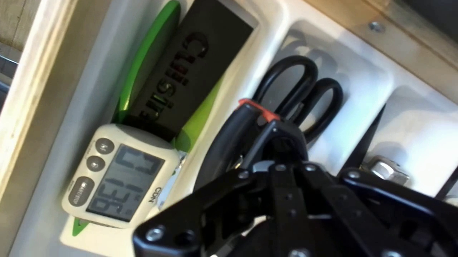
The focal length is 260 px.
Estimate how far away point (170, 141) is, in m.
0.208
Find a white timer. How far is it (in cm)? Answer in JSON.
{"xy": [129, 162], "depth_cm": 19.0}
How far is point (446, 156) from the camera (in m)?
0.225
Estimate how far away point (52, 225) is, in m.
0.207
